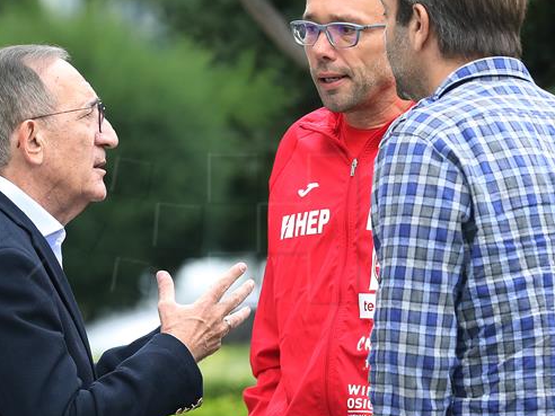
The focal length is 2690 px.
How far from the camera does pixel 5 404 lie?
5.28 metres

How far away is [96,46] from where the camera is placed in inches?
980

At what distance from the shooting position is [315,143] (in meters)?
6.82

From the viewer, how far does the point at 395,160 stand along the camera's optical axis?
15.1 feet

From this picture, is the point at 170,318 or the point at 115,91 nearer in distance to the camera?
the point at 170,318

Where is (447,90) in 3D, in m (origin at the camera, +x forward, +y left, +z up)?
(4.87, -0.31, 0.21)

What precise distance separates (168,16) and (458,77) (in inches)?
433

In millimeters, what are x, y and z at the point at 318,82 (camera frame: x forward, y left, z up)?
(6783, -104, 316)

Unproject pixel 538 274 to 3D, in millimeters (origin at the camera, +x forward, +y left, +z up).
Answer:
(4538, -441, -113)

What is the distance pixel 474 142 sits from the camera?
4.61m

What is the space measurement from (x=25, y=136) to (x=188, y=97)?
19862mm

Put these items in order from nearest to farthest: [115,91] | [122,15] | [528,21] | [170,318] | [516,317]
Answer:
[516,317]
[170,318]
[528,21]
[115,91]
[122,15]

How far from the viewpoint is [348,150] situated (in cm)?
665

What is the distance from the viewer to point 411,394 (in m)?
4.52

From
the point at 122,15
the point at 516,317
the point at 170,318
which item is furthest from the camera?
the point at 122,15

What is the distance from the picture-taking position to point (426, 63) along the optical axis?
4.98m

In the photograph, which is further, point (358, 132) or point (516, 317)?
point (358, 132)

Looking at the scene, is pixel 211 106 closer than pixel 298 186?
No

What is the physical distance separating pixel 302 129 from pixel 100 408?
176 cm

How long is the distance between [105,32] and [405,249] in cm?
2134

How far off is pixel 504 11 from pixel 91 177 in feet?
5.15

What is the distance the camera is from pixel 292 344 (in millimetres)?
6501

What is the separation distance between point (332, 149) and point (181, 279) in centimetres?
1868
